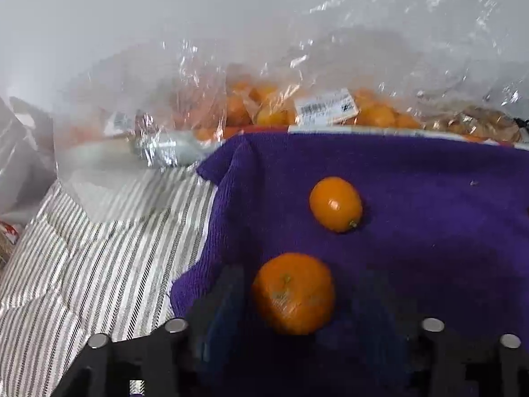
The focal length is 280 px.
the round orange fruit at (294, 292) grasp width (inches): 1.5
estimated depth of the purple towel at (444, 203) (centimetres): 20.0
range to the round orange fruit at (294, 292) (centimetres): 11.8
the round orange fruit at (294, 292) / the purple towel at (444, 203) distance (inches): 5.8
